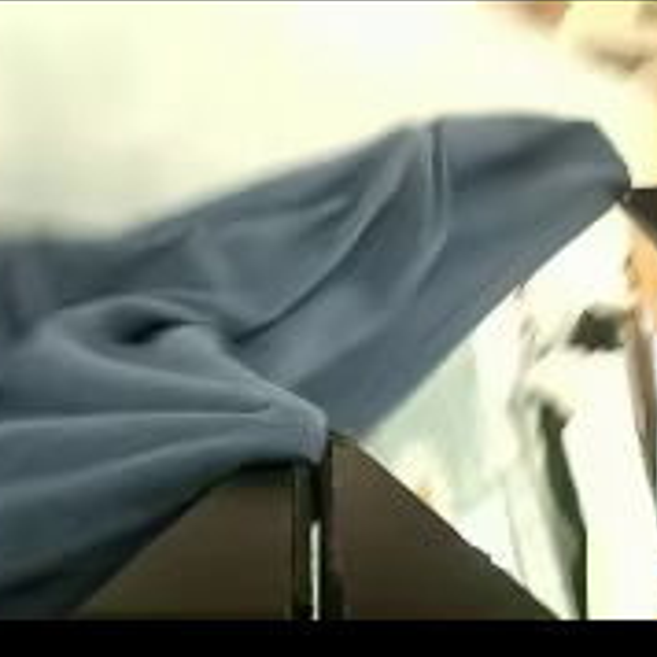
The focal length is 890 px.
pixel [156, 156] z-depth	0.575 m
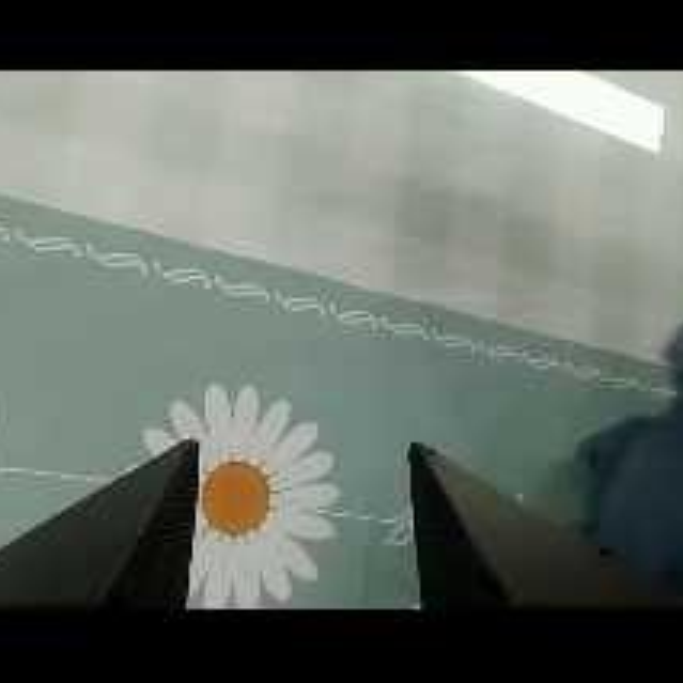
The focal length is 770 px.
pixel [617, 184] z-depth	0.563 m
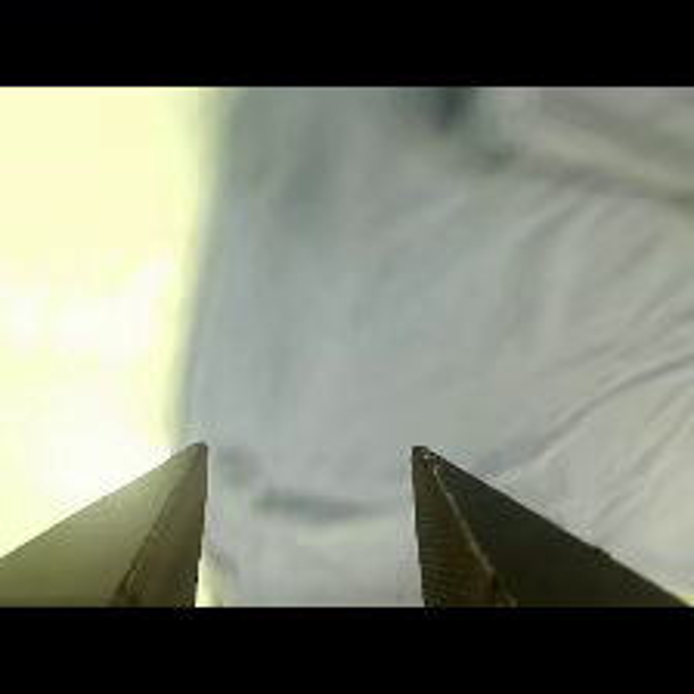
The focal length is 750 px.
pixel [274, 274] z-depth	0.261 m
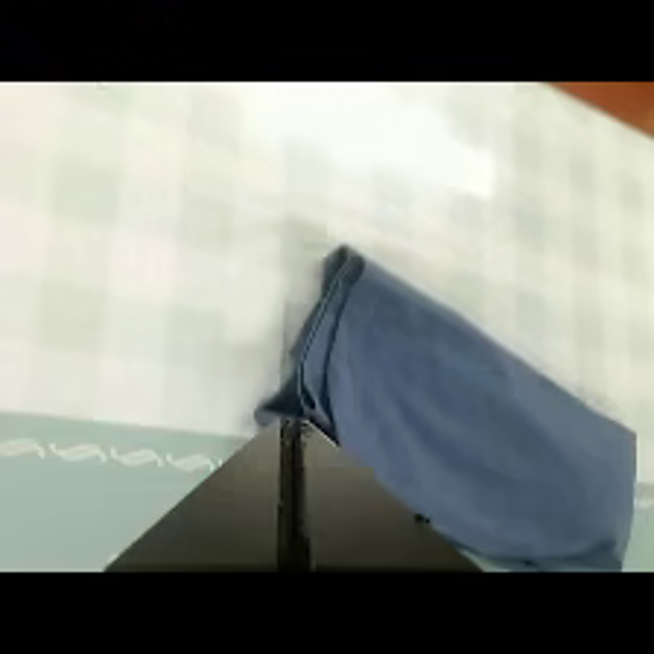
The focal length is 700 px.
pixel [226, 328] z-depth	0.471 m
